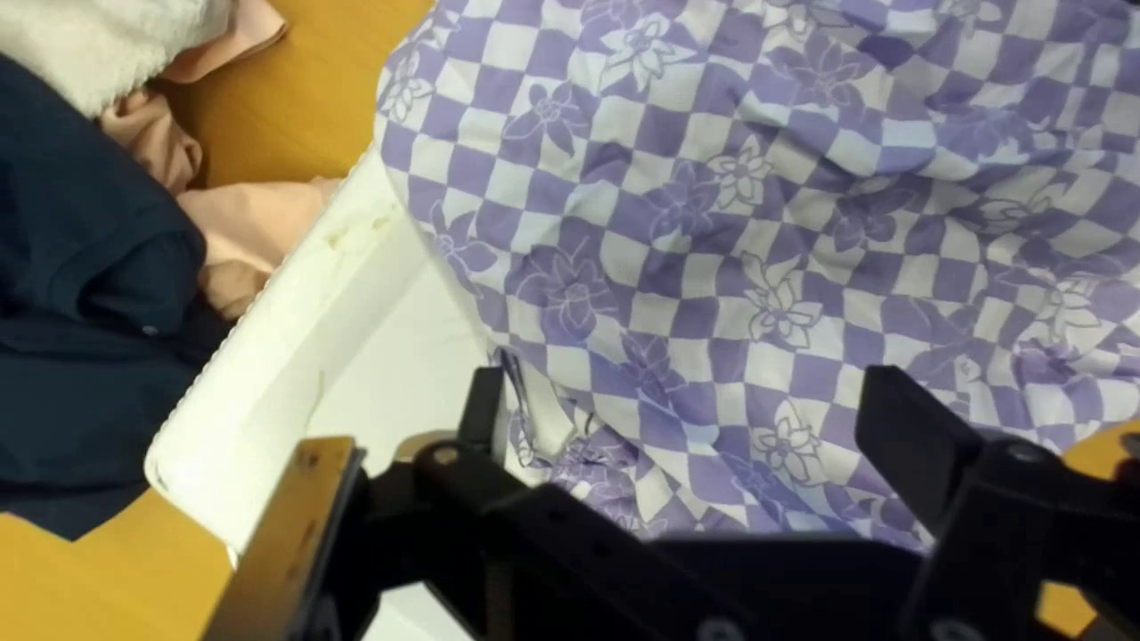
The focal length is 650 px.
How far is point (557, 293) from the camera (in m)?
0.232
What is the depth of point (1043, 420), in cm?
23.2
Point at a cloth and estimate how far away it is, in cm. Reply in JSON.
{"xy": [712, 222], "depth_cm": 22.1}
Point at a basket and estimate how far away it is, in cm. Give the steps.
Position in the image: (384, 356)
Edges: (222, 541), (433, 258)
Apparent span = √((433 - 222)² + (541 - 258)²) = 353 px
Actual span ≈ 14.1 cm
Depth = focal length · actual span / apparent span = 650 · 14.1 / 353 = 26.0 cm
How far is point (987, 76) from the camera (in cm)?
22.1
